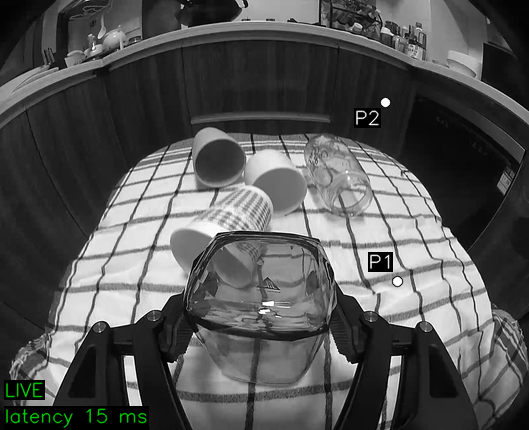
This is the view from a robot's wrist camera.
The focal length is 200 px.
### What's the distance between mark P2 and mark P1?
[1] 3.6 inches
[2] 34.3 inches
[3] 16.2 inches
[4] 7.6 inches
2

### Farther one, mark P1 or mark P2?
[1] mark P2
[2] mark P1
1

